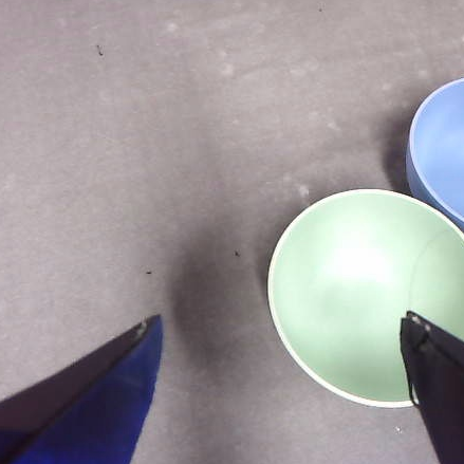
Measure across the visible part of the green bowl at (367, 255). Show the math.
True size ~ 14.8 cm
Edges: (293, 356), (458, 230)
Size in the image = sqrt((458 - 293)**2 + (356 - 230)**2) = 208 px
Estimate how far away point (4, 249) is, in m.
0.410
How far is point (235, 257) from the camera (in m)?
0.415
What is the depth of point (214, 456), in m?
0.350
